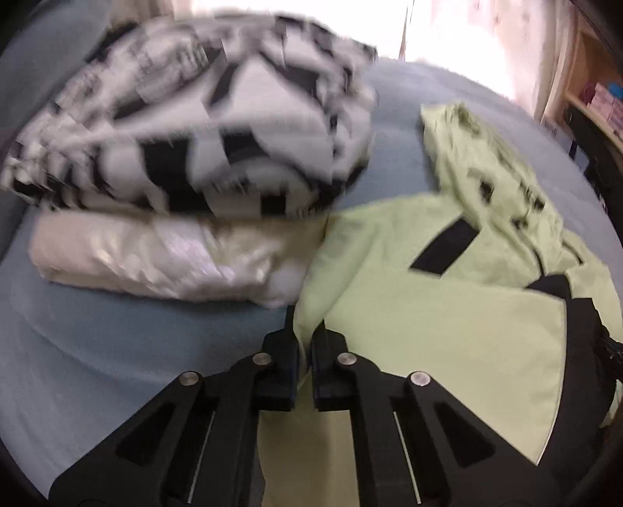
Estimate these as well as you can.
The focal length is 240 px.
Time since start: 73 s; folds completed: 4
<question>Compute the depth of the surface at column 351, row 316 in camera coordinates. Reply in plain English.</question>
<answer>The z-distance from the camera to the surface at column 351, row 316 is 134 mm.</answer>
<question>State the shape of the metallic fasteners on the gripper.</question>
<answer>They are round.</answer>
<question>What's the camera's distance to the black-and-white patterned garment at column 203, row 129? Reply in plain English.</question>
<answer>Relative to the camera, the black-and-white patterned garment at column 203, row 129 sits at a depth of 77 mm.</answer>
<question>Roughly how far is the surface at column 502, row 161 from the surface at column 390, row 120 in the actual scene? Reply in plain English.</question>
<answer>Going straight from the surface at column 502, row 161 to the surface at column 390, row 120 covers 189 mm.</answer>
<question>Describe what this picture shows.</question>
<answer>A black two-jawed gripper is at a pale green garment with black parts, beside a stack of folded fabric on a blue-grey cloth surface.</answer>
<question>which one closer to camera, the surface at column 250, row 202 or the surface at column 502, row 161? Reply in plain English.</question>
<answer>The surface at column 250, row 202 and the surface at column 502, row 161 differ in depth, and the closer of them is the surface at column 250, row 202.</answer>
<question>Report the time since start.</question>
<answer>73 s</answer>
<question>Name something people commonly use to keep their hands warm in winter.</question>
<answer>People commonly wear mittens to keep their hands warm.</answer>
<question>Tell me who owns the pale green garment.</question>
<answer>The photo can't show who owns it, so I can't tell.</answer>
